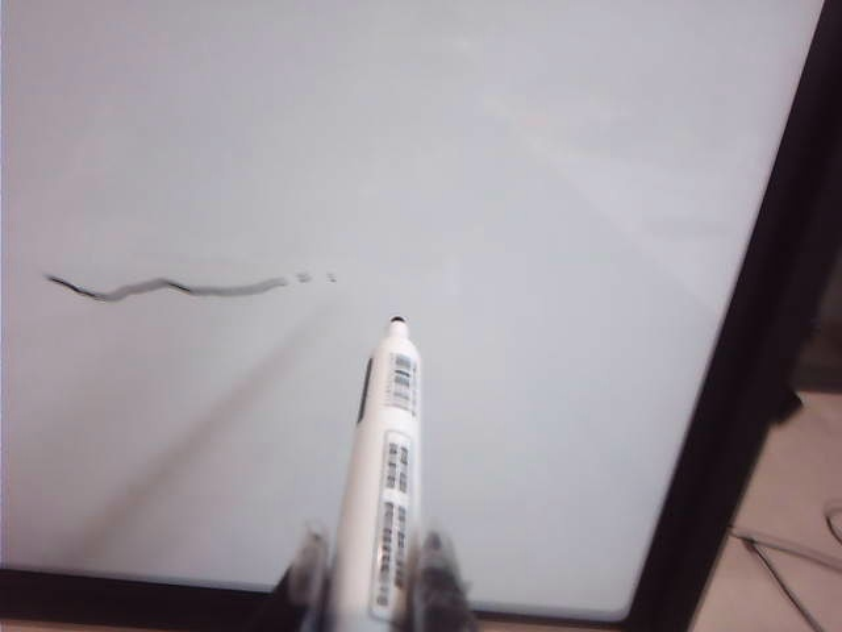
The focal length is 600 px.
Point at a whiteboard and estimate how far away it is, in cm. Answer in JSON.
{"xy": [461, 159], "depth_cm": 28.0}
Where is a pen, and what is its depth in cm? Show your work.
Location: (380, 475)
Edges: (348, 470), (420, 481)
Apparent size = √((420 - 348)² + (481 - 470)²) = 73 px
Physical size ≈ 1.3 cm
Depth = focal length × physical size / apparent size = 600 × 1.3 / 73 = 10.7 cm
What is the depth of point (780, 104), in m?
0.268
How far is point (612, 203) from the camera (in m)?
0.286
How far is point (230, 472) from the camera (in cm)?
35.3
